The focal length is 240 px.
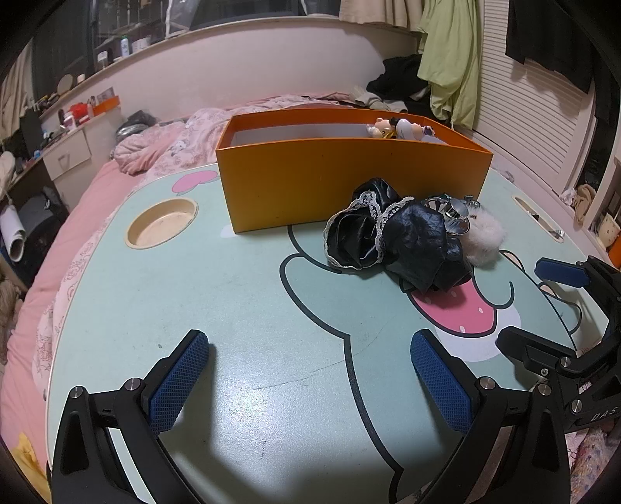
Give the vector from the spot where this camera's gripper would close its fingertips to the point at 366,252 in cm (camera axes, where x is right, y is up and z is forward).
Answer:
(3.3, 4.1, 0.6)

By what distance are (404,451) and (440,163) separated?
0.19 m

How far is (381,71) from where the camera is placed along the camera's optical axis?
1.08 meters

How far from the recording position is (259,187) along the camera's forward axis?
0.492ft

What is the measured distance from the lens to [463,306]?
0.13 metres

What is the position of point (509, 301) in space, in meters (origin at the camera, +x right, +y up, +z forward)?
(0.144, -0.028, 0.127)

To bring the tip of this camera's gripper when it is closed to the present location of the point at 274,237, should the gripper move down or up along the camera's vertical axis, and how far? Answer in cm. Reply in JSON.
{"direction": "up", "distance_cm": 5.3}

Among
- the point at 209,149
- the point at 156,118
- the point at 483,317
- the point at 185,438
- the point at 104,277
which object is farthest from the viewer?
the point at 156,118

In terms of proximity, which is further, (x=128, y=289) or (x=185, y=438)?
(x=128, y=289)

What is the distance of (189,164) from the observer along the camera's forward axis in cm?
58.3

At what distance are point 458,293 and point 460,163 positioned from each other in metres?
0.11

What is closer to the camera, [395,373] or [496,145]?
[395,373]

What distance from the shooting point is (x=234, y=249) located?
0.537ft

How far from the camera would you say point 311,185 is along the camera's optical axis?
156 mm

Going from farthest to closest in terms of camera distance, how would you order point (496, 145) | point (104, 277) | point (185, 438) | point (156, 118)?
point (156, 118) > point (496, 145) > point (104, 277) > point (185, 438)

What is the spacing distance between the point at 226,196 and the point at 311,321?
0.10 meters

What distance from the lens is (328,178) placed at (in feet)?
0.51

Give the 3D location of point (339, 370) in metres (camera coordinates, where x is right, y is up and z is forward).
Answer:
(0.014, -0.051, 0.105)

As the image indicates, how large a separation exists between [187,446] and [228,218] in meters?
0.17

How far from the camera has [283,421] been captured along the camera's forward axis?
0.09m

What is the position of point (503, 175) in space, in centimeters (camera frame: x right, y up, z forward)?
(86.2, 39.2, 75.1)

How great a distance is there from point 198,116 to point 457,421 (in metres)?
0.94

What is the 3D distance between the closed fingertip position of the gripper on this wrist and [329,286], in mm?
26

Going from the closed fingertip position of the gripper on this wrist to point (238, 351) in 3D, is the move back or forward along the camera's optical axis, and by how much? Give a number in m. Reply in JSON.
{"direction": "back", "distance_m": 0.019}

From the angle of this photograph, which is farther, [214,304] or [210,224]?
[210,224]

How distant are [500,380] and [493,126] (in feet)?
3.90

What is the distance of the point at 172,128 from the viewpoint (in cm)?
81.0
